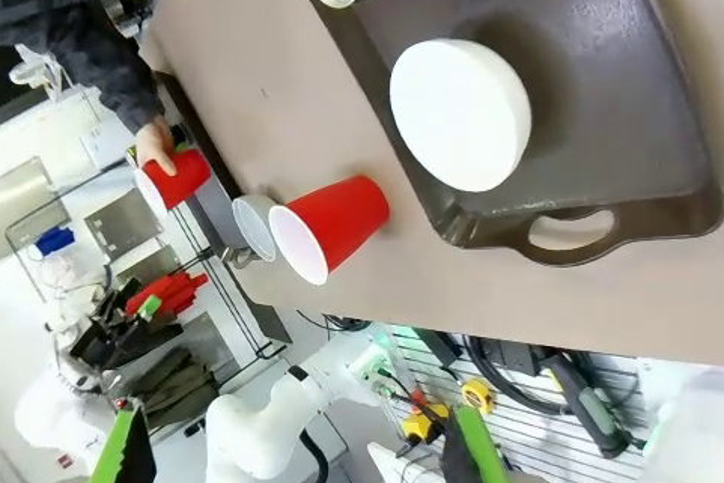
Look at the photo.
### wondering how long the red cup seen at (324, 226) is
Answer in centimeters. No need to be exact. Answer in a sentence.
My estimate is 13 cm.

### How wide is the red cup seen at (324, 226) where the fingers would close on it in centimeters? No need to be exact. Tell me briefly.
Around 8 cm across.

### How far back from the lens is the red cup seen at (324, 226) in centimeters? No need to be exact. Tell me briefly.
Depth: 55 cm.

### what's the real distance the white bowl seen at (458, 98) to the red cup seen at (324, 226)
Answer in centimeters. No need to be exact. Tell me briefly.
approx 23 cm

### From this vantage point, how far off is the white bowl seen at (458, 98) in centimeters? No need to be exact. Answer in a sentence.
It's roughly 34 cm from the lens.

